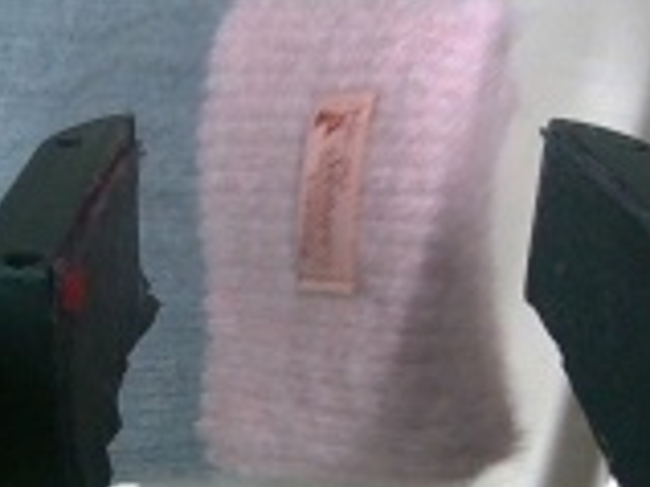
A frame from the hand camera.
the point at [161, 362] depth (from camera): 156 millimetres
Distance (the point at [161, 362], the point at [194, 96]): 47 millimetres
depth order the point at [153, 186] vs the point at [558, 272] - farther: the point at [153, 186]
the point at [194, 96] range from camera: 155 millimetres
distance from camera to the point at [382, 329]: 133 millimetres
